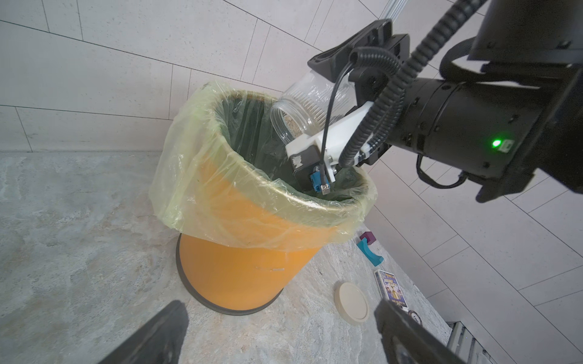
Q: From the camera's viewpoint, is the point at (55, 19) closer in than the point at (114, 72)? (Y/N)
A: Y
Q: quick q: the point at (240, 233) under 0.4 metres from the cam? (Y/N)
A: Y
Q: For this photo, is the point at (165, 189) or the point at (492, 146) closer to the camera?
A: the point at (492, 146)
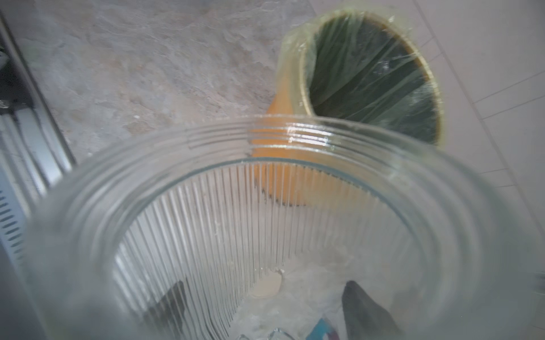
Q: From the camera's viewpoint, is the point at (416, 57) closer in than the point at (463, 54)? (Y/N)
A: Y
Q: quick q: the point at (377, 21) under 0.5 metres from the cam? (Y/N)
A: Y
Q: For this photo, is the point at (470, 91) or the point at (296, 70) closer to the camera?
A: the point at (296, 70)
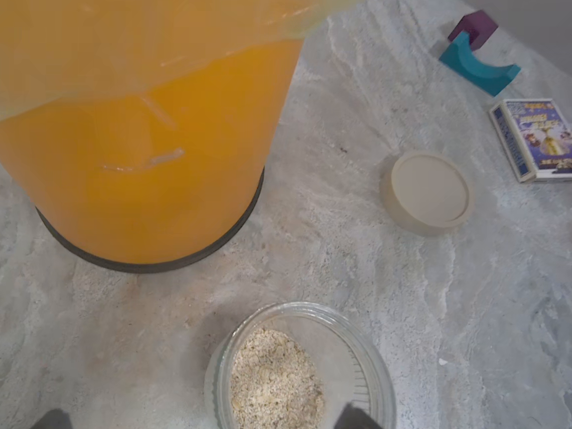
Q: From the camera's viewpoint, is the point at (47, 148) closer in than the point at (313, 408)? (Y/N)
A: Y
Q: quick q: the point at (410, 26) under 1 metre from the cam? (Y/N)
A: Y
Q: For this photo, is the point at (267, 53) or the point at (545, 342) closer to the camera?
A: the point at (267, 53)
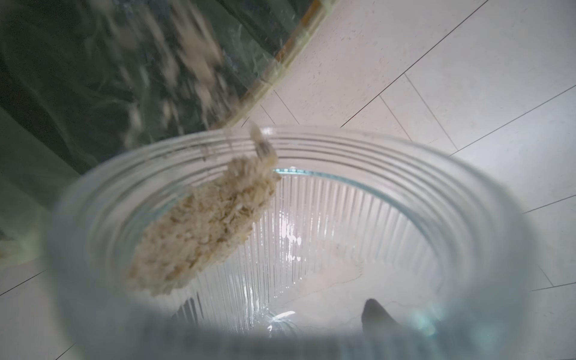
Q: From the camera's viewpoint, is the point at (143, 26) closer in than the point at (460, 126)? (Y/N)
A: Y
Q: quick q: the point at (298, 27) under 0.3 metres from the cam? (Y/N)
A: Y
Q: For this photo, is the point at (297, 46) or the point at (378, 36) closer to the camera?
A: the point at (297, 46)
